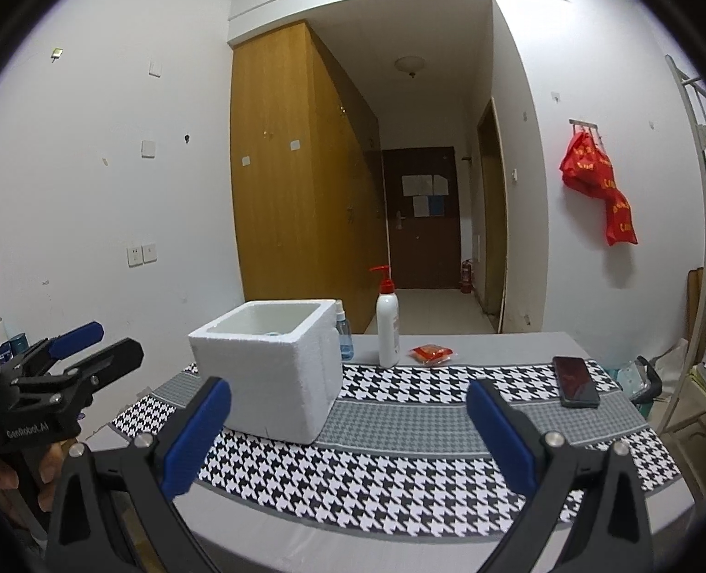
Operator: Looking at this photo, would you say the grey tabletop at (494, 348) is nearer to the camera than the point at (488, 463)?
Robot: no
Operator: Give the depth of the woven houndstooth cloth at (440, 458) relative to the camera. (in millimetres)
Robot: 297 millimetres
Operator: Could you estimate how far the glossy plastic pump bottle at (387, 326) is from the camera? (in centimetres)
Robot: 52.6 centimetres
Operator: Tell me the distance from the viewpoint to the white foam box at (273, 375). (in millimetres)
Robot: 321 millimetres
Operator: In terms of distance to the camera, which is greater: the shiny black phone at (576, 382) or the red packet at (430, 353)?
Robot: the red packet
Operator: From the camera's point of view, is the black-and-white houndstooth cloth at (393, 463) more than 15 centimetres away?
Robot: yes
